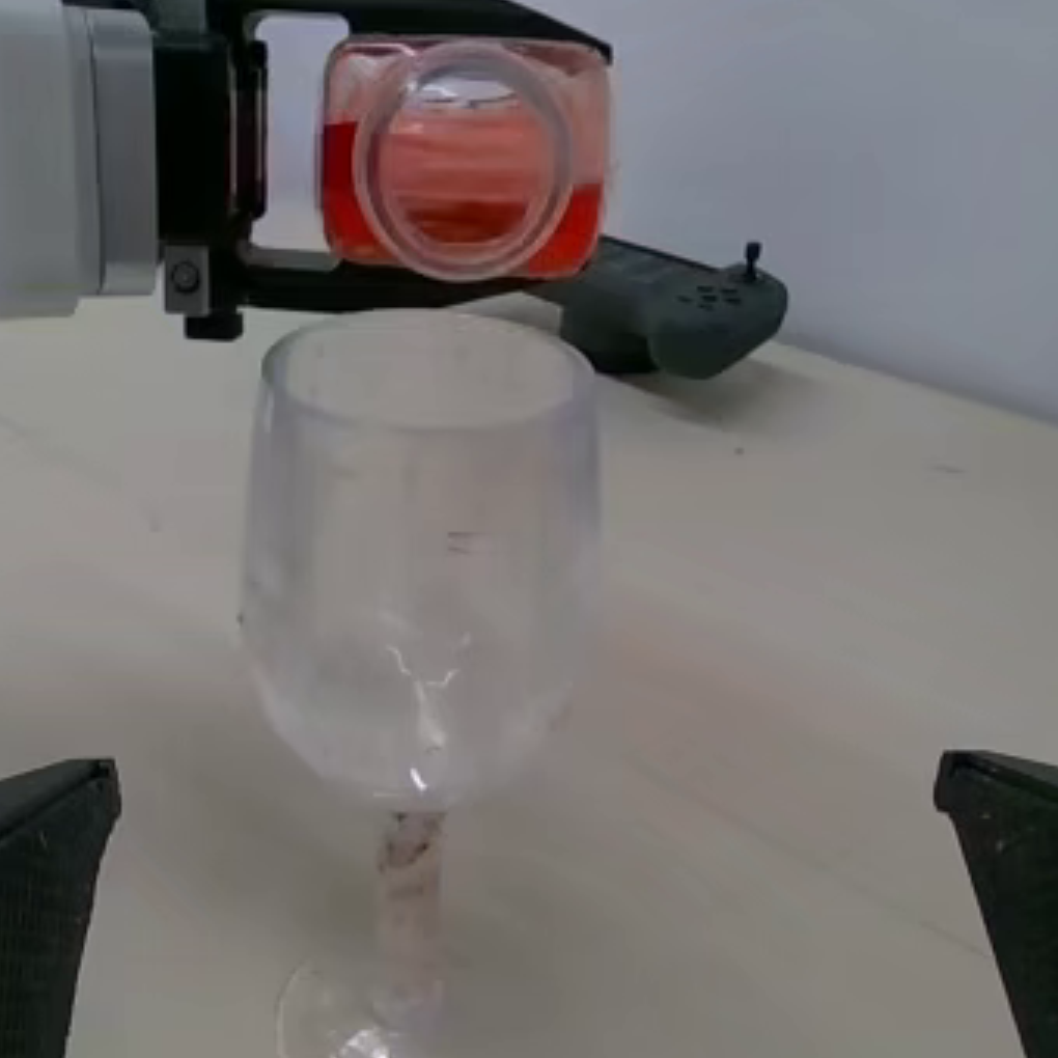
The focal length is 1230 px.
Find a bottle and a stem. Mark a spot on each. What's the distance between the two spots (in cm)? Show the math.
Bottle: pixel (462, 144), depth ≈ 22.4 cm
Stem: pixel (412, 835), depth ≈ 27.3 cm
Offset across the image ≈ 13.3 cm
Depth offset = 27.3 - 22.4 = 4.9 cm
Straight-line distance = √(offset across the image² + depth offset²) = √(13.3² + 4.9²) = 14.2 cm
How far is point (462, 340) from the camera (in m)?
0.23
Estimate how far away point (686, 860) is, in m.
0.36
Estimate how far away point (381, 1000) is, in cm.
30.7
